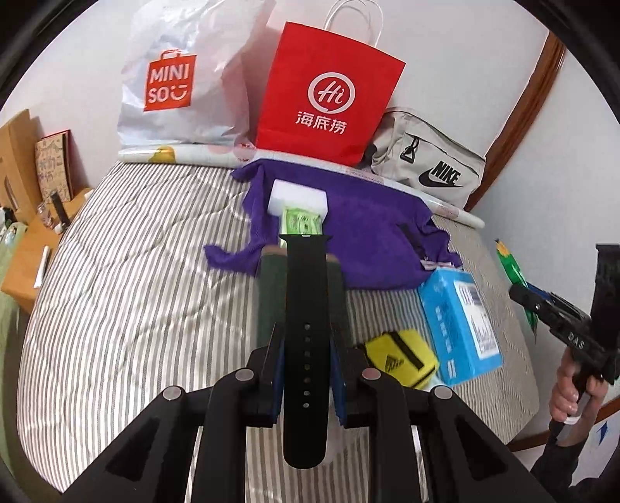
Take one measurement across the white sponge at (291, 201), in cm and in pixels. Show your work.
True size ≈ 8.1 cm
Opposite edges: (270, 196), (327, 210)
Size in the image = sqrt((327 - 270)^2 + (210 - 196)^2) = 59 px
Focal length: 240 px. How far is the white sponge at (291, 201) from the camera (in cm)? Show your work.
Depth = focal length * true size / size in the image = 240 * 8.1 / 59 = 32.9 cm
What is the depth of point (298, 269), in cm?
12.2
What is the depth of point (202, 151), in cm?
33.2
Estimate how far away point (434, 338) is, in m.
0.283
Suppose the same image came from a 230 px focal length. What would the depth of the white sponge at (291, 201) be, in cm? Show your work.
Depth = focal length * true size / size in the image = 230 * 8.1 / 59 = 31.6 cm
